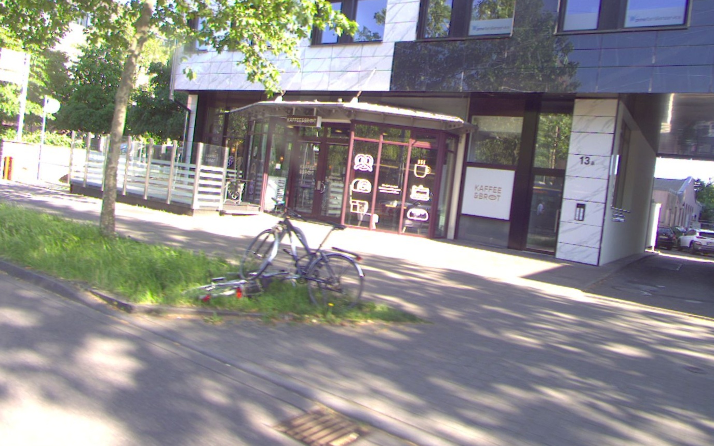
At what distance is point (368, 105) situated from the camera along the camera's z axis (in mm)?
15875

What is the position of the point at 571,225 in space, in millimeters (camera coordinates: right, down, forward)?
(5709, 69, 13203)

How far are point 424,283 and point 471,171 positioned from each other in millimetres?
7592

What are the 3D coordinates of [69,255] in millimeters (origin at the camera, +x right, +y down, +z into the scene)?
(-3800, 402, 7195)

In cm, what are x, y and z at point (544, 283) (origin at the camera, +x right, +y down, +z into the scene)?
(359, 111, 955)

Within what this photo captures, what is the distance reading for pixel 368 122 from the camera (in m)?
14.9

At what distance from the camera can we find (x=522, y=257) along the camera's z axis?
13031 millimetres

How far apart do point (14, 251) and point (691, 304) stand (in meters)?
11.0

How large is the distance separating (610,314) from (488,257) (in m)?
5.16

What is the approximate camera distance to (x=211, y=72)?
20.2 m

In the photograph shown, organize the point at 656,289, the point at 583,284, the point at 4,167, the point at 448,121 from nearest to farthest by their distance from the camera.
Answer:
1. the point at 583,284
2. the point at 656,289
3. the point at 448,121
4. the point at 4,167

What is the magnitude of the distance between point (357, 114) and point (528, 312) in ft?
30.4

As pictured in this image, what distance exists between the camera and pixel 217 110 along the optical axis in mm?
22975

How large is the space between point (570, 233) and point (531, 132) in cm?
301

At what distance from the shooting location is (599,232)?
42.0ft

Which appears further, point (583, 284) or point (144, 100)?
point (144, 100)

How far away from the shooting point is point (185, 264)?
20.3ft

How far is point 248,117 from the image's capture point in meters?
19.2

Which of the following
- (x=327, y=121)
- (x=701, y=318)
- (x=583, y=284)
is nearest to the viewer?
(x=701, y=318)

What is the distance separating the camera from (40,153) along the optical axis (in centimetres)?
2307

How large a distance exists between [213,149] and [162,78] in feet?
50.5

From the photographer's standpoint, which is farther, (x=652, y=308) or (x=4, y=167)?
(x=4, y=167)
